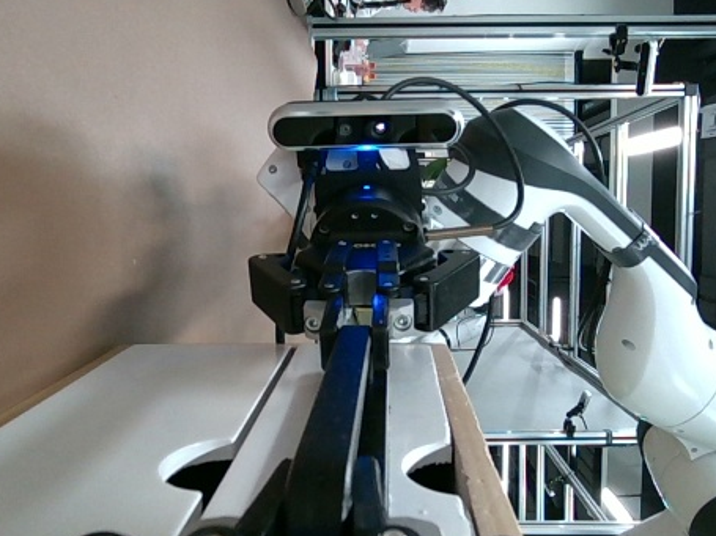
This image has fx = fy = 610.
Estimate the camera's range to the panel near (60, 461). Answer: 226mm.
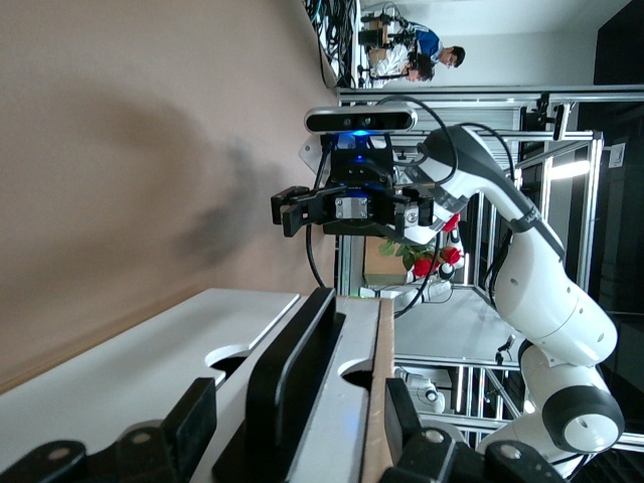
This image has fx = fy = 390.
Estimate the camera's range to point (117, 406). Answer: 197mm.
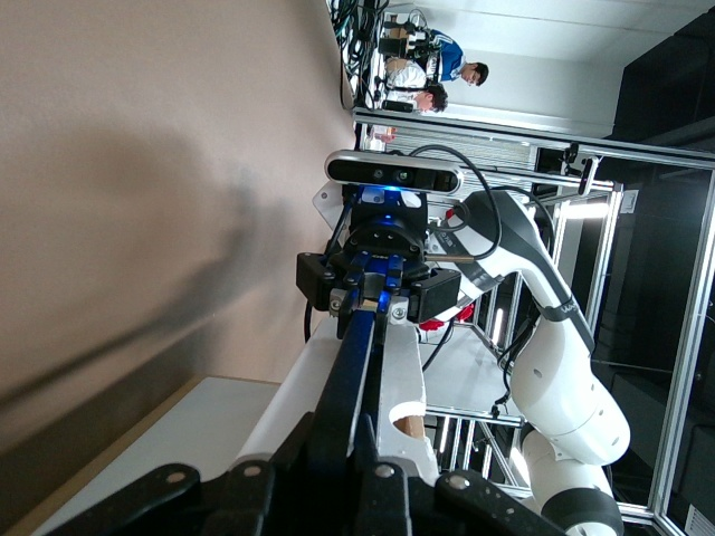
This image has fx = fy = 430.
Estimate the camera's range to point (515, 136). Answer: 1325mm.
